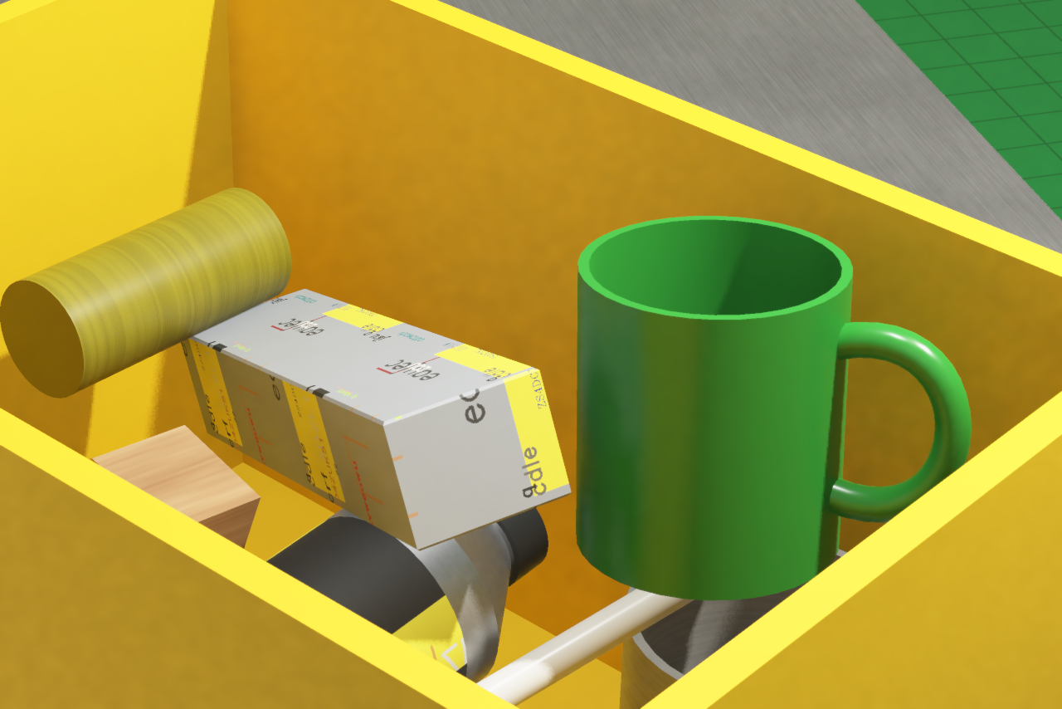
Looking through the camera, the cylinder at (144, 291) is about 0.865 m away.
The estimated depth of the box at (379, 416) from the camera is 0.733 m.
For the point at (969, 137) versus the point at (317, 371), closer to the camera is the point at (317, 371).
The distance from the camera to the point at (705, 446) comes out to 0.749 m.
